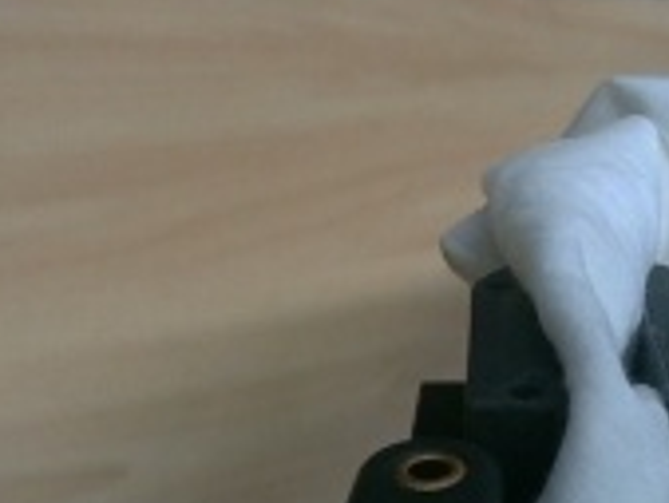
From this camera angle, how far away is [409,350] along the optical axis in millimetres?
239

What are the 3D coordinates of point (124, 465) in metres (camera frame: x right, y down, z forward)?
(-0.047, 0.049, 0.205)

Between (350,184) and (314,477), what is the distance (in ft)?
0.35

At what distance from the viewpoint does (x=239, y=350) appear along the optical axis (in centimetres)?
23.2

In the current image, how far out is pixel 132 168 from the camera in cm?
27.3

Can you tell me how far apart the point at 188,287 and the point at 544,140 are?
5.79 inches

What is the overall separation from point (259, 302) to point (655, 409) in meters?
0.17

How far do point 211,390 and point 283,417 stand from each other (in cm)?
1.9

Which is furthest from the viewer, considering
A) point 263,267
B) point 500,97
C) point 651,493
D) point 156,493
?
point 500,97

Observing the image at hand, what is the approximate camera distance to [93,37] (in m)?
0.31

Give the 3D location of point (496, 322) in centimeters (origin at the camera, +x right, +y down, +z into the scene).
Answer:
(1.8, 0.8, 9.6)

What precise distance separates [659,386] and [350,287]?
0.17 meters

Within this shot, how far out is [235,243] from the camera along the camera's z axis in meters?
0.26

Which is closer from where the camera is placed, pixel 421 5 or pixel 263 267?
pixel 263 267

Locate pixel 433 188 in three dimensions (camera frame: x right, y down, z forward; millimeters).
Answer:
(34, -21, 288)

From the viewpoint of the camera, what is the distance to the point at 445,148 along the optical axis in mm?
304

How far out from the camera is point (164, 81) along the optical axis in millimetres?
304

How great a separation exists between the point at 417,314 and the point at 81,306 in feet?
0.29

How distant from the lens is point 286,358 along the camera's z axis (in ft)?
0.76

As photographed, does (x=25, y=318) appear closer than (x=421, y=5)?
Yes

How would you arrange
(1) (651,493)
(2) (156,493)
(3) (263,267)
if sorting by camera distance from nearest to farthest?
1. (1) (651,493)
2. (2) (156,493)
3. (3) (263,267)

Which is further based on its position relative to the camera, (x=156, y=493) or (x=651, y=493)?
(x=156, y=493)

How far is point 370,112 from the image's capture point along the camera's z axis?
31.1cm
